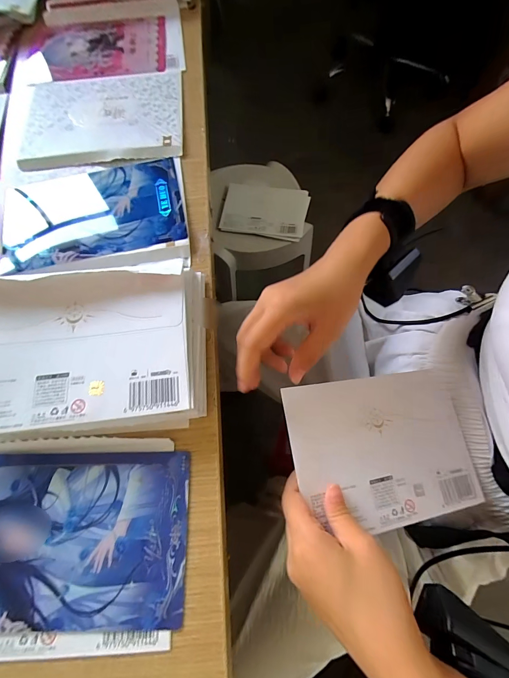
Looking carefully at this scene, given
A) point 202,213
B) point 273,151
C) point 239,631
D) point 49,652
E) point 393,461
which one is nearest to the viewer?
point 49,652

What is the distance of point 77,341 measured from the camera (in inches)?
9.23

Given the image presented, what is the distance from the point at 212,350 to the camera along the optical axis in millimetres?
261

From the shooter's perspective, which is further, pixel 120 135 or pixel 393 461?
pixel 120 135

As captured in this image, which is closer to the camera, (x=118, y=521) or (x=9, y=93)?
(x=118, y=521)

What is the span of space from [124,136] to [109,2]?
0.233 metres

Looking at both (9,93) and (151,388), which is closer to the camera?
(151,388)

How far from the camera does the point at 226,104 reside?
1.395 meters

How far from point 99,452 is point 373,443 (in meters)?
0.228

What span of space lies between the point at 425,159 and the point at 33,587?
0.460 metres

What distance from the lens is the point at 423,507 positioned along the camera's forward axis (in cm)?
26.4

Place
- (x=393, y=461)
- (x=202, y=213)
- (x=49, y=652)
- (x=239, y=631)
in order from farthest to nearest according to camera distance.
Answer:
(x=239, y=631)
(x=202, y=213)
(x=393, y=461)
(x=49, y=652)

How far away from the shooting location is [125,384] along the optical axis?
0.733ft

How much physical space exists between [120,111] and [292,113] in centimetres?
134.4

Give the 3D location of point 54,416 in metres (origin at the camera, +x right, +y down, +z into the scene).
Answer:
(-0.141, 0.055, 0.215)

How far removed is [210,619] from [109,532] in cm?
8.8

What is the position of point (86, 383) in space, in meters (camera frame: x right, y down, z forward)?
(-0.124, 0.033, 0.224)

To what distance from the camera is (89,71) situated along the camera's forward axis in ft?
1.231

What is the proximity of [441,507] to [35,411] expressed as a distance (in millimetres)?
338

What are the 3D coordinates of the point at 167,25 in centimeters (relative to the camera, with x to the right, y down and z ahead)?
(-11.5, -41.4, 40.1)

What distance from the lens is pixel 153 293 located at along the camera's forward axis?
0.246 m

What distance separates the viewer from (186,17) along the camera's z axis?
0.405 metres

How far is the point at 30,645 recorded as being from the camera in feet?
0.650
